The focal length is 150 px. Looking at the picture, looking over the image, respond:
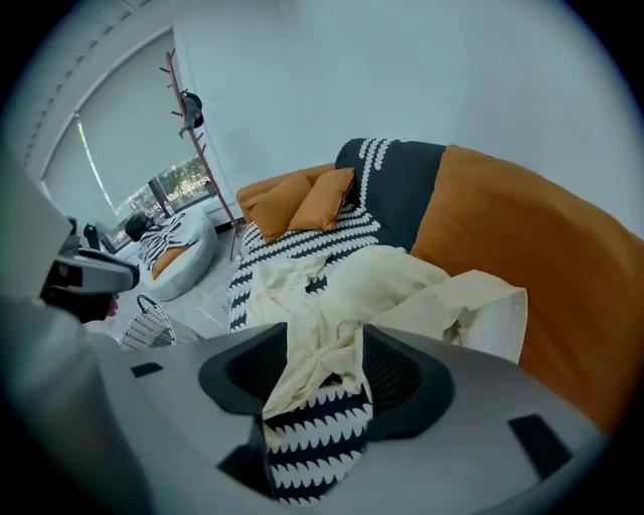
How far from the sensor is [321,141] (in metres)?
1.20

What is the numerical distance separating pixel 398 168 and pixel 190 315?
53.92 inches

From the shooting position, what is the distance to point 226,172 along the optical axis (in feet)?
4.01

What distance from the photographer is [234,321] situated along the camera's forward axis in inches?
14.17

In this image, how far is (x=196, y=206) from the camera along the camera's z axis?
138.5 cm

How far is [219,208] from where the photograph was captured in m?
1.43

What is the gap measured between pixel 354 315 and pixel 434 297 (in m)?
0.13

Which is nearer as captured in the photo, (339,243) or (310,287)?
(310,287)

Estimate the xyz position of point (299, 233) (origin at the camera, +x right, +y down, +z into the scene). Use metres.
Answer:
(-0.096, -0.075, 0.589)

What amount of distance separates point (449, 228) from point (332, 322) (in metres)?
0.26

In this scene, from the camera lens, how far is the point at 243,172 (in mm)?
1268

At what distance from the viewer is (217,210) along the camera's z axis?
1.44 m

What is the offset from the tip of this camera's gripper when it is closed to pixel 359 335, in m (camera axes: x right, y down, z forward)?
(0.060, 0.068, 0.097)

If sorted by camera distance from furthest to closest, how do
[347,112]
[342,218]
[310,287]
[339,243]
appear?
[347,112]
[342,218]
[339,243]
[310,287]

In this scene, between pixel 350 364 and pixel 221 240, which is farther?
pixel 221 240

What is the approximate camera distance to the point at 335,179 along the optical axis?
65.0cm

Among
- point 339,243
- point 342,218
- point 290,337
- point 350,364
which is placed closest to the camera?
point 350,364

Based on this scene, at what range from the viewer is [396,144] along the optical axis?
0.42 meters

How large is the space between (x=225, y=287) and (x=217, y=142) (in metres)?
1.28

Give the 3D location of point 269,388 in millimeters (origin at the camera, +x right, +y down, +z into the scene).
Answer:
(-32, 79, 68)

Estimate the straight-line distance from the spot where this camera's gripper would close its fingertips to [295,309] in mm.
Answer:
226

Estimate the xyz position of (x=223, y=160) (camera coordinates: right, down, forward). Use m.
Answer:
(-0.939, -0.870, 1.144)

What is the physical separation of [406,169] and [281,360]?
0.50m

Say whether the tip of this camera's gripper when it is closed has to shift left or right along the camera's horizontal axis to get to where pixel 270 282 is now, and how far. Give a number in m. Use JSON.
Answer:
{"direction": "left", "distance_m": 0.134}

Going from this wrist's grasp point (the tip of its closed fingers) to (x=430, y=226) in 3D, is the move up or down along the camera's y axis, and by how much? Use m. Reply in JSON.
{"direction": "up", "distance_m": 0.101}

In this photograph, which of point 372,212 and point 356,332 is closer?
point 356,332

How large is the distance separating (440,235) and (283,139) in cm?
148.3
